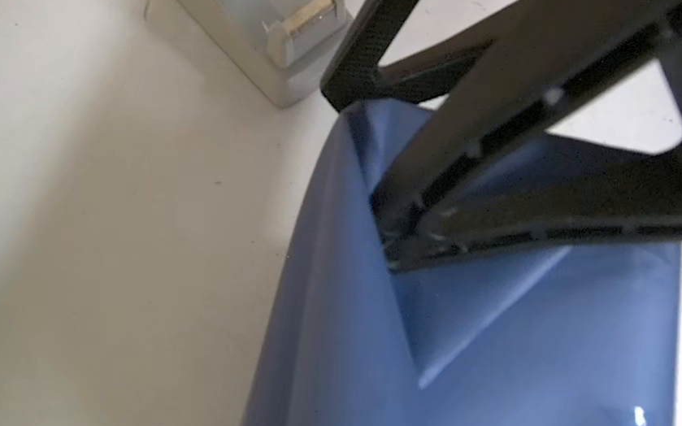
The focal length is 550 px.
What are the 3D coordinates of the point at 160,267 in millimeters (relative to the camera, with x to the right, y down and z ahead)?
(-82, 22, 242)

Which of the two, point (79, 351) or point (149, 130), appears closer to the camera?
point (79, 351)

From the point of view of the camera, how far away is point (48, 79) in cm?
26.0

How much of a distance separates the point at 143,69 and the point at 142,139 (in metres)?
0.036

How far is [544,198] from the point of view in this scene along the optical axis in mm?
103

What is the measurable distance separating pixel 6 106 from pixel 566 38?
0.885ft

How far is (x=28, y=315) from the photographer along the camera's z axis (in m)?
0.233

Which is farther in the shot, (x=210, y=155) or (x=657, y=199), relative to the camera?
(x=210, y=155)

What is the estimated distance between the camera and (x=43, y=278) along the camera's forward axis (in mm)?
237

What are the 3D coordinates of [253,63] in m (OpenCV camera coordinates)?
(-0.042, -0.067, 0.251)

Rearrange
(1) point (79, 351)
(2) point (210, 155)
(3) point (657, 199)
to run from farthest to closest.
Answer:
(2) point (210, 155) → (1) point (79, 351) → (3) point (657, 199)

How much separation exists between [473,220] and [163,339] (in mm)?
172

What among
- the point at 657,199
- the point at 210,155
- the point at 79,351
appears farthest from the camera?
the point at 210,155

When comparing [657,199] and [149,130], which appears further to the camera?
[149,130]

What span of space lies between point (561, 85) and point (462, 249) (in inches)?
1.50

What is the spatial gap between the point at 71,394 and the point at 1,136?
0.120 meters

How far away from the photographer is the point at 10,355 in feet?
0.751

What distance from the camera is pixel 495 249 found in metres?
0.106

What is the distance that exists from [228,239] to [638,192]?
0.181 m

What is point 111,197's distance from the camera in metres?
0.248

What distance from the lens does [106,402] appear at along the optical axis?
0.745 feet

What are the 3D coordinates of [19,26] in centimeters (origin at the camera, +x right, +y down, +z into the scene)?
(-16.8, -9.1, 26.6)

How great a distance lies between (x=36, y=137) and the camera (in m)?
0.253
